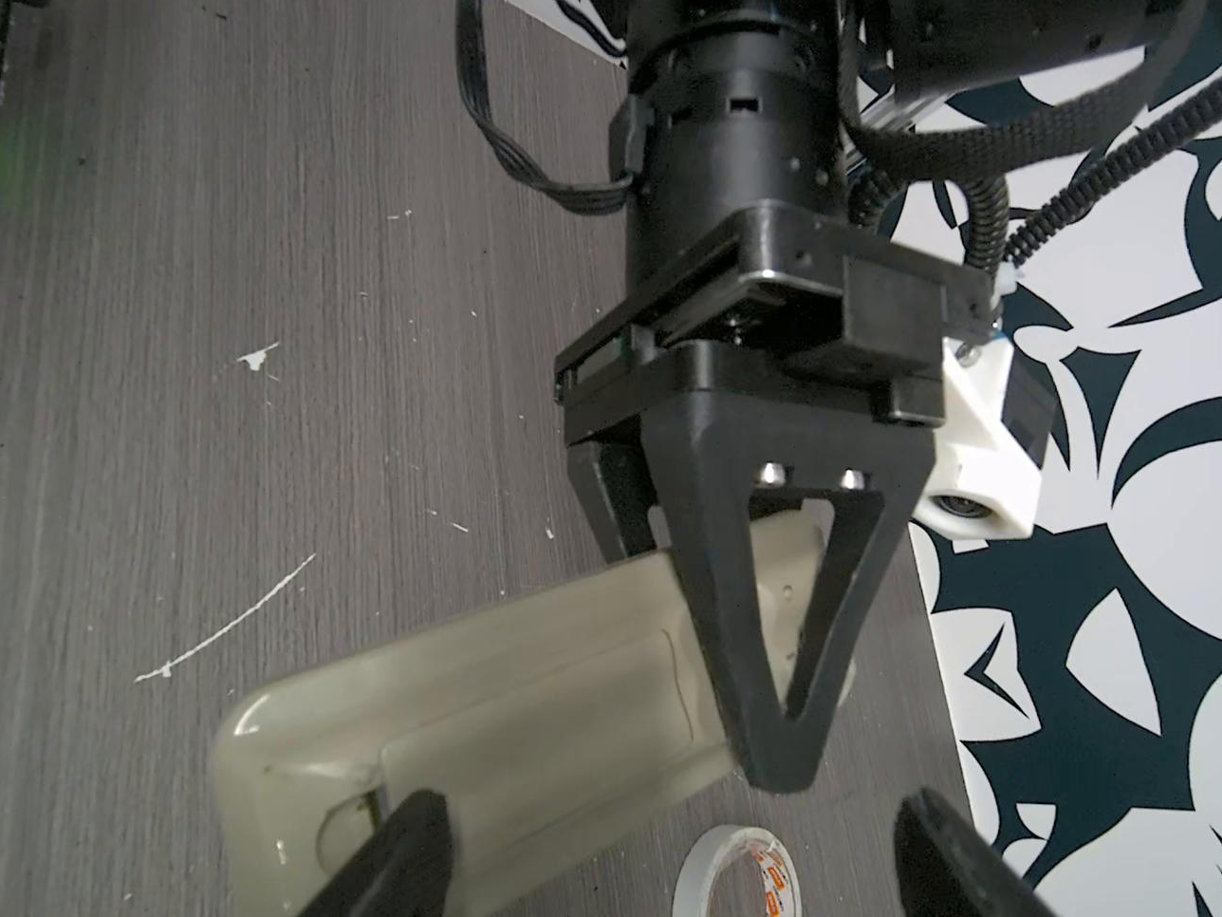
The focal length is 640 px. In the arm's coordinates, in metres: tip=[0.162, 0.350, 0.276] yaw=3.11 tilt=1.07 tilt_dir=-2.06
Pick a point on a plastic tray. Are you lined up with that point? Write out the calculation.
Plastic tray: pixel (499, 719)
Going straight down, the gripper lands at: (565, 816)
Offset right in the image: about -0.015 m
Offset up in the image: about 0.015 m
Image right, in the arm's axes = (cos(yaw), sin(yaw)) = (cos(3.11), sin(3.11)) = (-1.000, 0.032)
Image up, in the arm's axes = (-sin(yaw), cos(yaw)) = (-0.032, -1.000)
Move = offset right * image right + offset up * image up = -0.015 * (-1.000, 0.032) + 0.015 * (-0.032, -1.000) = (0.015, -0.015) m
Target = tip + move = (0.162, 0.350) + (0.015, -0.015) = (0.177, 0.335) m
Distance to move = sqrt(0.015^2 + (-0.015)^2) = 0.021 m
Lined up (within 0.02 m)? 0.021 >= 0.02, so no
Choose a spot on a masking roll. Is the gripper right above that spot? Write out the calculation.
Masking roll: pixel (734, 907)
Going straight down, the gripper lands at: (565, 816)
Offset right in the image: about 0.274 m
Offset up in the image: about -0.065 m
Image right, in the arm's axes = (cos(yaw), sin(yaw)) = (cos(3.11), sin(3.11)) = (-1.000, 0.032)
Image up, in the arm's axes = (-sin(yaw), cos(yaw)) = (-0.032, -1.000)
Move = offset right * image right + offset up * image up = 0.274 * (-1.000, 0.032) + (-0.065) * (-0.032, -1.000) = (-0.272, 0.074) m
Target = tip + move = (0.162, 0.350) + (-0.272, 0.074) = (-0.110, 0.424) m
Distance to move = sqrt((-0.272)^2 + 0.074^2) = 0.282 m
Lined up (within 0.02 m)? 0.282 >= 0.02, so no
